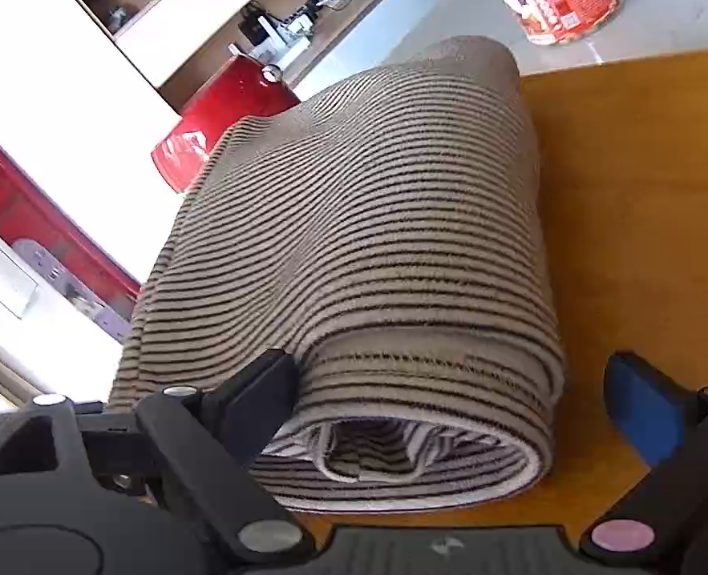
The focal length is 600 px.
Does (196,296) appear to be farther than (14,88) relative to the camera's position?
No

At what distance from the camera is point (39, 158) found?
5.432 ft

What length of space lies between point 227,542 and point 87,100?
1881mm

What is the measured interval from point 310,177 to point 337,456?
0.305 ft

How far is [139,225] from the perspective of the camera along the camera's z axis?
1858 mm

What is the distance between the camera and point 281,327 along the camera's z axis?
0.501ft

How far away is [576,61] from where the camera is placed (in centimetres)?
51.6

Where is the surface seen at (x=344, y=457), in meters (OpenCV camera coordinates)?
(-0.003, 0.039, 0.134)

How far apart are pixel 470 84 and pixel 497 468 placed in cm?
12.5

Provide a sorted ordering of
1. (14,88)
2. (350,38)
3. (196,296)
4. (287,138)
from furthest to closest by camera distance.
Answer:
(350,38) > (14,88) > (287,138) > (196,296)

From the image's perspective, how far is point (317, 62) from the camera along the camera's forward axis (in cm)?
201.5

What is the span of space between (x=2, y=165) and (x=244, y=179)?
191.6cm

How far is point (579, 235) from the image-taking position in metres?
0.205

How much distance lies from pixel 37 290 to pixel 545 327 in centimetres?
168.1

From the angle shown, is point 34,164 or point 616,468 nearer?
point 616,468

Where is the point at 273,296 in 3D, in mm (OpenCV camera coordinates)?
(-22, 3, 165)

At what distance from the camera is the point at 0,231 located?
5.769 ft

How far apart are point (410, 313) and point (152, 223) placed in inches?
74.07

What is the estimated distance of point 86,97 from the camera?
1.649 metres

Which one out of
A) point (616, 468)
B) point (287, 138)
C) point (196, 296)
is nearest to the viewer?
point (616, 468)

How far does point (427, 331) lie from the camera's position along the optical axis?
12.3 cm

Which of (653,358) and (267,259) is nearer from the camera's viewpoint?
(653,358)

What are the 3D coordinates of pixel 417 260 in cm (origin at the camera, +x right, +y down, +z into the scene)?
(1.4, -0.6, 13.5)
